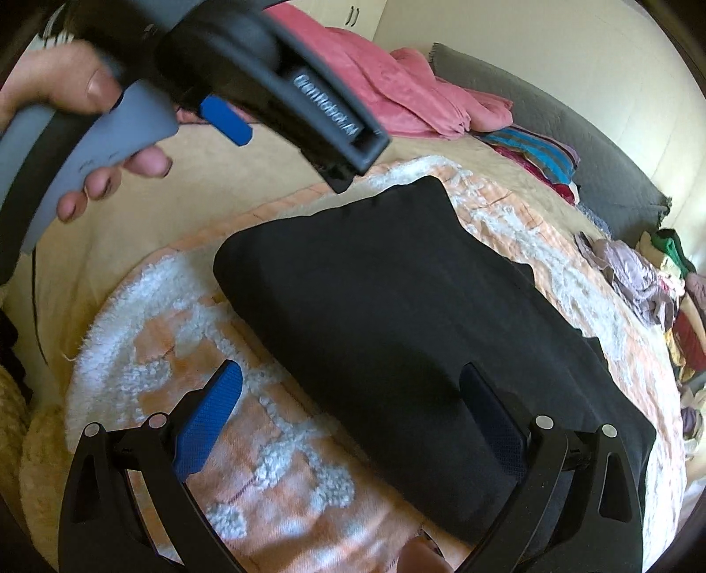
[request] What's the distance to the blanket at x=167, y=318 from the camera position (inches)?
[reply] approximately 5.0 in
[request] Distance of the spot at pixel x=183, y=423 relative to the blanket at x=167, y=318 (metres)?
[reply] approximately 0.084 m
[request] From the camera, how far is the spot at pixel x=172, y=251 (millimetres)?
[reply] approximately 153 mm
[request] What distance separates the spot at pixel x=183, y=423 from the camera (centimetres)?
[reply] approximately 6.4 cm
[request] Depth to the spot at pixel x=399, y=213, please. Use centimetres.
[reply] approximately 20.6 cm
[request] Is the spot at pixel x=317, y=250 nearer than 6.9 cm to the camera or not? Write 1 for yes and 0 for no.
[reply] 0
